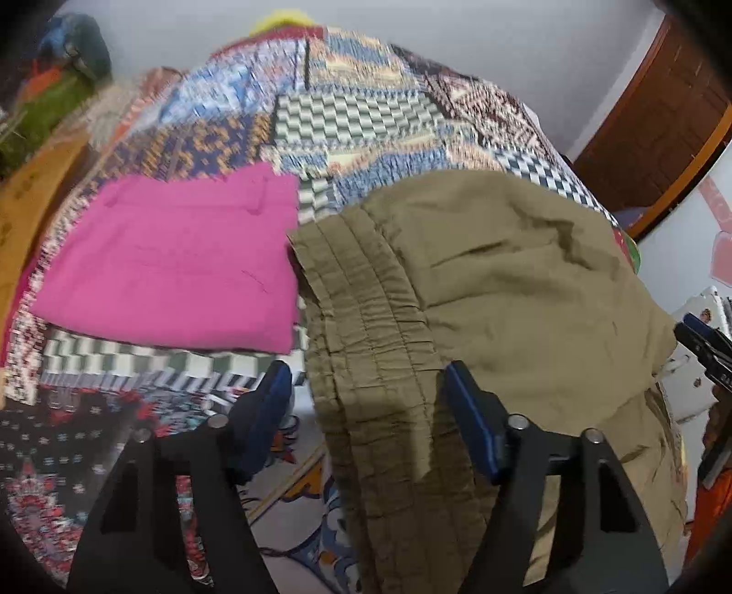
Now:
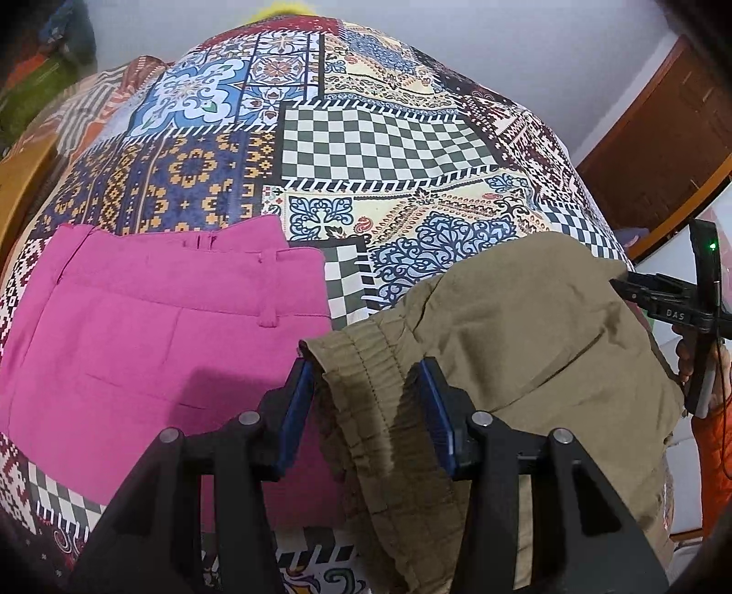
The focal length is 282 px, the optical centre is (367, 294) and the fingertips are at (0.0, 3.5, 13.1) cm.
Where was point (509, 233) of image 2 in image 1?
[439, 156]
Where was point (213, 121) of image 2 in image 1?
[226, 110]
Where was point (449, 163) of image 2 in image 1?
[406, 124]
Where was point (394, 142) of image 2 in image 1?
[363, 114]
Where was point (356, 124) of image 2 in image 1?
[333, 104]
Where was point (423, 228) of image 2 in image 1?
[377, 165]
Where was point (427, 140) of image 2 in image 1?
[391, 110]
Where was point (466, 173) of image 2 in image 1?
[418, 128]
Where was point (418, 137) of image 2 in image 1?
[383, 109]
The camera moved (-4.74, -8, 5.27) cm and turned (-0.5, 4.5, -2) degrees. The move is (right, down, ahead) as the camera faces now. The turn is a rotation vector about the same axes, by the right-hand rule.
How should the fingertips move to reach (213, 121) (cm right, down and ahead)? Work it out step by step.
Match in image 1: (226, 110)
Lens distortion: too large to triangulate
Depth ≈ 19.3 cm
Right of the camera ≈ -14.1 cm
Down from the camera ≈ -15.8 cm
Offset = (right, down, depth) - fingertips = (-14.1, -15.8, 19.3) - (0.0, 3.5, 13.1) = (-14.1, -19.3, 6.2) cm
If I closed now, would that point be between the fingertips? no
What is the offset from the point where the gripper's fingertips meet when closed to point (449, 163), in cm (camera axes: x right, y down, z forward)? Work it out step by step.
Match in image 1: (406, 124)
Lens distortion: large, but it mostly cancels out here
With the camera's turn undone = (406, 124) rotated by (0.5, -4.5, 2) degrees = (390, 123)
Shift in x = 390 - 449 = -59 px
Pixels from centre = 390 - 367 = 23 px
Depth = (focal length · move right - pixels from centre · move ahead) / shift = (282 · (-4.74) - 23 · 5.27) / (-59) = (-1336.68 - 121.21) / (-59) = -1457.89 / (-59) = 24.7 cm
Right of the camera ≈ 8.1 cm
Down from the camera ≈ -12.8 cm
Offset = (right, down, depth) - fingertips = (8.1, -12.8, 24.7) - (0.0, 3.5, 13.1) = (8.1, -16.3, 11.6) cm
If I closed now, would that point be between the fingertips? no
